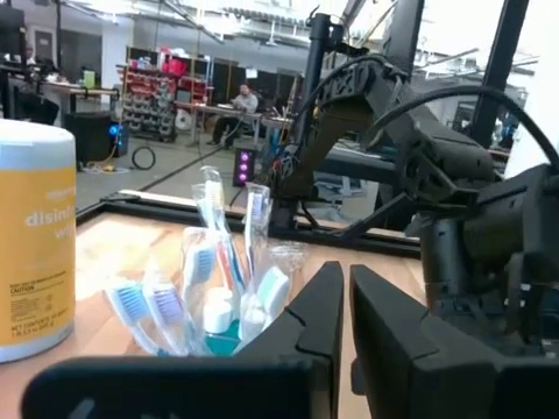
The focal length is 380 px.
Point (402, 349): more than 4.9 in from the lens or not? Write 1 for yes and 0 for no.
0

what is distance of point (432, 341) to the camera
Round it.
Roughly 6 cm.

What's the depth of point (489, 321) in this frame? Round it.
Approximately 26 cm.

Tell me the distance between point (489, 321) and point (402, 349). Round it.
That's roughly 24 cm.

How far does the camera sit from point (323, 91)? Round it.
About 54 cm.

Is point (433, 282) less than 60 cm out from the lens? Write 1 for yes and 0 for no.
1

